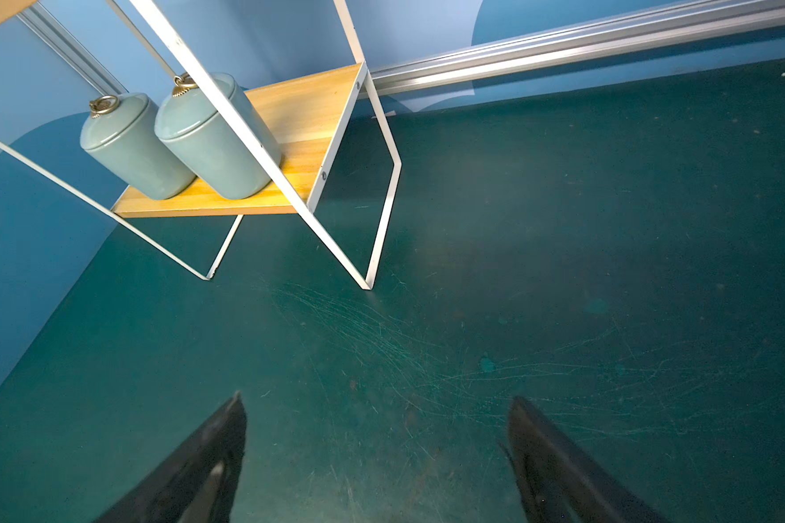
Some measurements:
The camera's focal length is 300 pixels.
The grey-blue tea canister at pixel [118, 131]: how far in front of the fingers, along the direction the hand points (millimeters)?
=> It's 232mm.
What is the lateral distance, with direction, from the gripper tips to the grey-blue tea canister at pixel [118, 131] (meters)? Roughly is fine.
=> That's 0.24m left.
